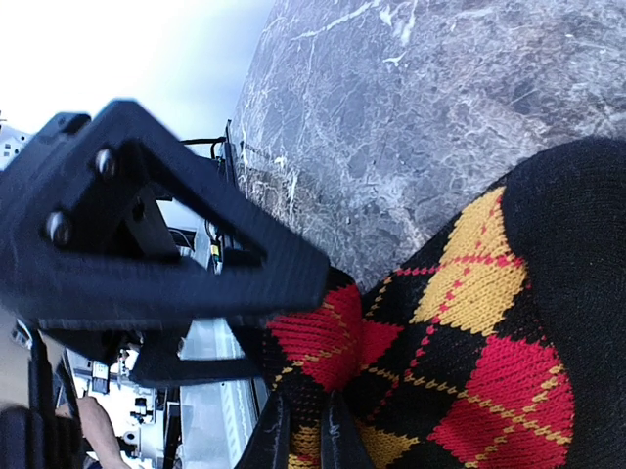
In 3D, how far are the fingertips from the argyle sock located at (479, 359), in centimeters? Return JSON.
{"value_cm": 5.5}

